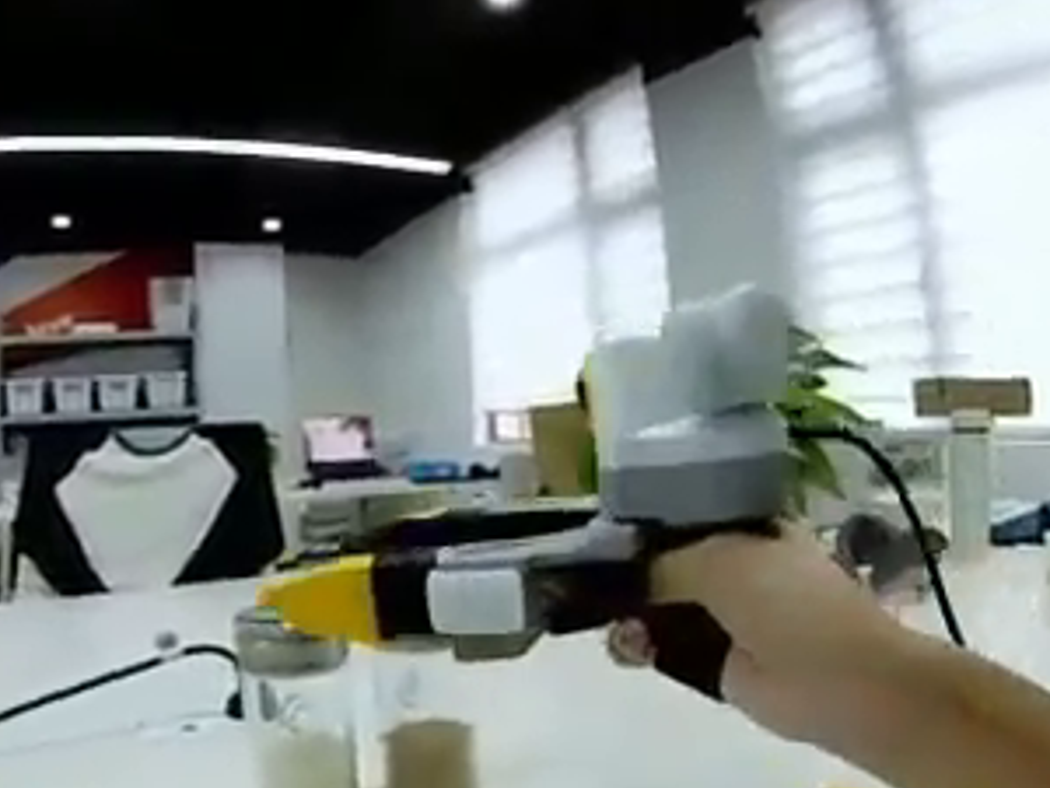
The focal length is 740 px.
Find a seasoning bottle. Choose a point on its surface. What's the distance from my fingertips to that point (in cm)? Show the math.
Where the fingertips would meet: pixel (404, 771), depth ≈ 12.4 cm
Seasoning bottle: pixel (299, 705), depth ≈ 33.1 cm
Ahead = object depth − fingertip depth = 33.1 − 12.4 = 20.7 cm
Right of the fingertips ≈ -5.3 cm
Down from the fingertips ≈ 5.1 cm
Total distance = √(ahead² + right² + down²) = √(20.7² + (-5.3)² + 5.1²) = 22.0 cm
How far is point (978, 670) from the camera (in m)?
0.169
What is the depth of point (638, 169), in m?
3.094
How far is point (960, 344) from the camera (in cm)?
187.4
